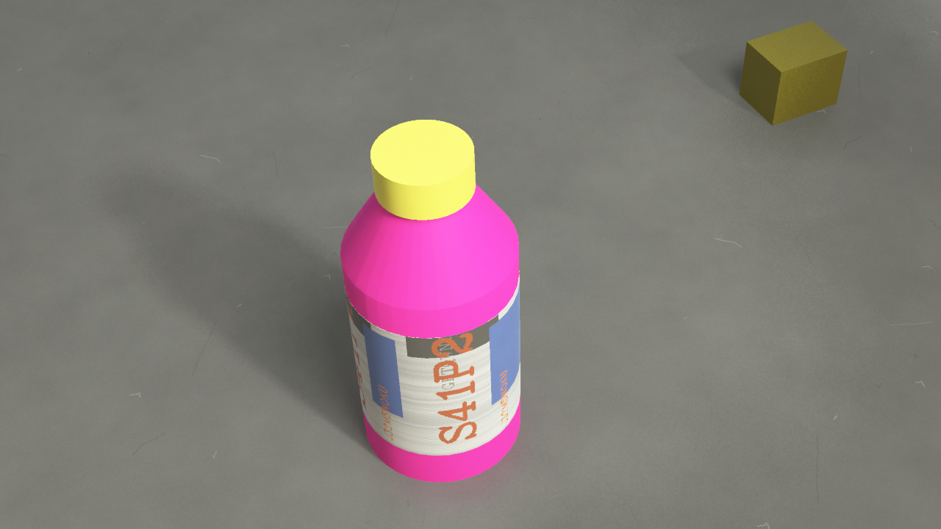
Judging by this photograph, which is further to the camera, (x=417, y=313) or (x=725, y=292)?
(x=725, y=292)

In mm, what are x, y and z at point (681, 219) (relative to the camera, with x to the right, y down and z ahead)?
(87, -19, 523)

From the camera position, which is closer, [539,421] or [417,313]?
[417,313]

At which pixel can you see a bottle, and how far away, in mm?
[434, 308], 373 mm

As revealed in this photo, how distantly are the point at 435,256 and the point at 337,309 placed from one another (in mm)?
131

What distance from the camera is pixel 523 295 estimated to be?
0.494m

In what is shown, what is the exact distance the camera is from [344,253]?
1.275 feet

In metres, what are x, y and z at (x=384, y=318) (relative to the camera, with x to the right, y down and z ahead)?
(-0.026, 0.016, 0.381)

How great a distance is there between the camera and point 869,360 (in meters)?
0.465

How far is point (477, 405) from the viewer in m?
0.409

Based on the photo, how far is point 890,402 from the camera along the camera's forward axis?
1.479 feet

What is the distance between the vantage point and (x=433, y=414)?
407 mm

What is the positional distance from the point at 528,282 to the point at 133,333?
0.503 feet

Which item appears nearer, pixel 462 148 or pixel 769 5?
pixel 462 148

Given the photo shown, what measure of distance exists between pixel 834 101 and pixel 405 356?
0.278m

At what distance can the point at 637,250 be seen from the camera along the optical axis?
0.511 meters

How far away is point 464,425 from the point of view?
0.413 m

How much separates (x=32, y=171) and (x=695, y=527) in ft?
1.073
